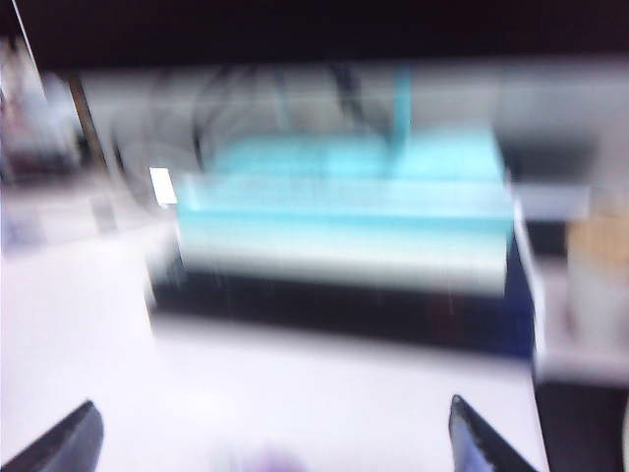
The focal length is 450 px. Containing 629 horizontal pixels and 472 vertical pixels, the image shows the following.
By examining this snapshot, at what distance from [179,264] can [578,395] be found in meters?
0.30

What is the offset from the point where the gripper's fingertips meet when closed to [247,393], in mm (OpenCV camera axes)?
(-40, 69, 203)

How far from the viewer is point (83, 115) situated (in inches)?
26.54

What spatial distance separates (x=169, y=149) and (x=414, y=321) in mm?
420

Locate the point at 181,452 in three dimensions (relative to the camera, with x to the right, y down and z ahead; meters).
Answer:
(-0.081, 0.127, 0.262)

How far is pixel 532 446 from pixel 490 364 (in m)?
0.06

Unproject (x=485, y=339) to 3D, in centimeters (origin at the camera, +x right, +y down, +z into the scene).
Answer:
(11.0, 7.0, 29.9)

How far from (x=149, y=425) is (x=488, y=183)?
0.29 meters

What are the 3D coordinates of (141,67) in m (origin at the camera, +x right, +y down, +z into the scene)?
(-0.145, -0.135, 0.363)

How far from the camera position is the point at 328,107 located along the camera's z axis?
473mm

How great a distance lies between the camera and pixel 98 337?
0.36 m

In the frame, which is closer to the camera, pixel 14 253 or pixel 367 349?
pixel 367 349

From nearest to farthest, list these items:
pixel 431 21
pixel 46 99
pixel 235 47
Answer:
pixel 431 21
pixel 235 47
pixel 46 99

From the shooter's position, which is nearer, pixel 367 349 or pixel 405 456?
pixel 405 456

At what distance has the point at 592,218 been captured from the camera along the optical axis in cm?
31.8

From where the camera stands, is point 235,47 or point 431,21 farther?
point 235,47

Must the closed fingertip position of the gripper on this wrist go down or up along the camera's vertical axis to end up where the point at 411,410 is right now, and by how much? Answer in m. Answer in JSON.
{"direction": "down", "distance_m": 0.072}

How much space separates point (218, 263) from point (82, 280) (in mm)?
173

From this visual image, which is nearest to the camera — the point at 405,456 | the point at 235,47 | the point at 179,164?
the point at 405,456

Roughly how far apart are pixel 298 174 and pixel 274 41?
0.356ft

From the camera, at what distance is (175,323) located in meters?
0.36

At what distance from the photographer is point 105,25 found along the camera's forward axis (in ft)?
1.15

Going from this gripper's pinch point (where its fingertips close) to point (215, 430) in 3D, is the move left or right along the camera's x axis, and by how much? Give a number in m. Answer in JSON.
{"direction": "left", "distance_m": 0.055}

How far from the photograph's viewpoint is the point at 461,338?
0.993 feet

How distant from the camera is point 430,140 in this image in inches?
17.65

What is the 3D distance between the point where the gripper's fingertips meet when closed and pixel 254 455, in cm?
18.7

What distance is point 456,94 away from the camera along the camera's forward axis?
49.3 cm
